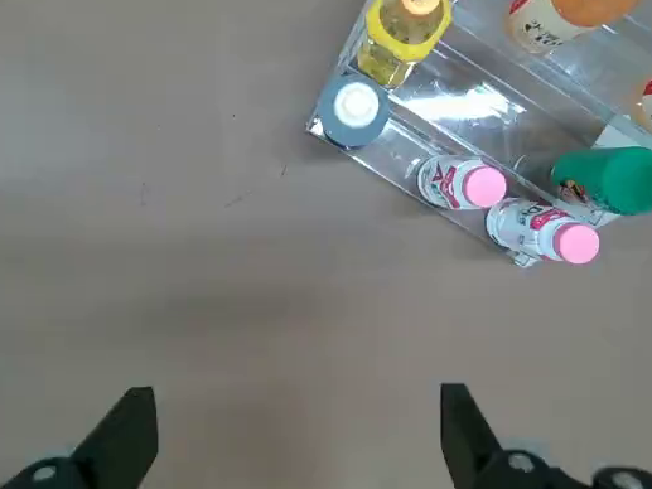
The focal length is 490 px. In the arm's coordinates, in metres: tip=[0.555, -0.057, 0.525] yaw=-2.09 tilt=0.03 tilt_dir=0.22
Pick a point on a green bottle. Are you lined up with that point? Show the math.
Green bottle: pixel (632, 180)
Where the gripper would land: (331, 221)
Error right in the image ≈ 0.273 m
Error up in the image ≈ 0.057 m
Image right, in the arm's axes = (cos(yaw), sin(yaw)) = (cos(-2.09), sin(-2.09)) = (-0.496, -0.868)
Image up, in the arm's axes = (-sin(yaw), cos(yaw)) = (0.868, -0.496)
Move = error right × image right + error up × image up = 0.273 × (-0.496, -0.868) + 0.057 × (0.868, -0.496) = (-0.086, -0.265) m
New position = tip + move = (0.555, -0.057) + (-0.086, -0.265) = (0.469, -0.322) m
Length of the move = √((-0.086)² + (-0.265)²) = 0.279 m
Lined up (within 0.02 m)? 0.279 ≥ 0.02, so no
